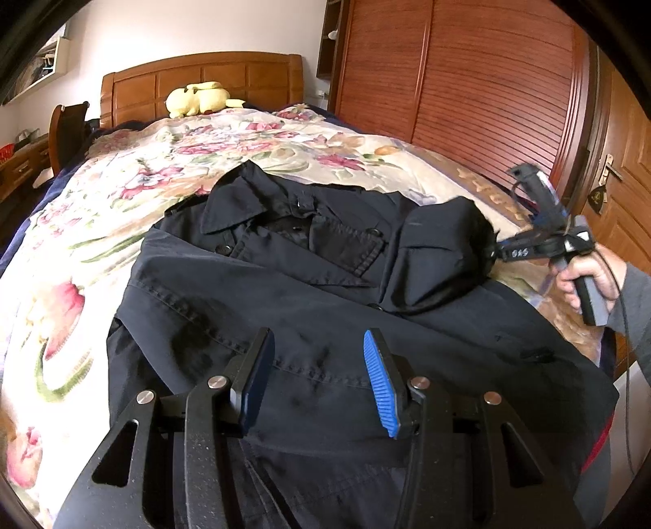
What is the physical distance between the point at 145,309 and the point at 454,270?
0.957 ft

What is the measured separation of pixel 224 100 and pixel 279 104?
1.499ft

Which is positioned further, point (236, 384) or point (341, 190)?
point (341, 190)

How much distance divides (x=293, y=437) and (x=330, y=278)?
166mm

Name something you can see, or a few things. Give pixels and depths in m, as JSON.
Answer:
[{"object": "wooden headboard", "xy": [204, 81], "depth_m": 1.057}, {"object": "wardrobe", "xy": [467, 81], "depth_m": 0.586}, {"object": "floral bedspread", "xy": [122, 195], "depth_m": 0.401}]

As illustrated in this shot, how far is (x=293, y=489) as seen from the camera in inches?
4.22

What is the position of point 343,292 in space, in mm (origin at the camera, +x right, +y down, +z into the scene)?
(24, 18, 253)

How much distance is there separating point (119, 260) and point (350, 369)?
31.3 centimetres

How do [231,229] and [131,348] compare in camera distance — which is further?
[231,229]

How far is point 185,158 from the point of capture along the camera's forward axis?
1.981ft

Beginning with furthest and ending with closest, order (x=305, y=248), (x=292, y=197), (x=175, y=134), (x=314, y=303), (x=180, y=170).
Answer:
(x=175, y=134)
(x=180, y=170)
(x=292, y=197)
(x=305, y=248)
(x=314, y=303)

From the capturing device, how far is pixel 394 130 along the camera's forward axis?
1006 millimetres

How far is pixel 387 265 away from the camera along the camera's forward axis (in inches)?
10.88

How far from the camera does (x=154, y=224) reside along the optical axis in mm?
295

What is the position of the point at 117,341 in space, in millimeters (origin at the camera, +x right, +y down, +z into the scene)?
(-170, 56, 157)

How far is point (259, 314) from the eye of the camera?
212 mm

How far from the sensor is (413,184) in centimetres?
55.8

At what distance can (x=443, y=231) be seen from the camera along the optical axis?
0.815 feet
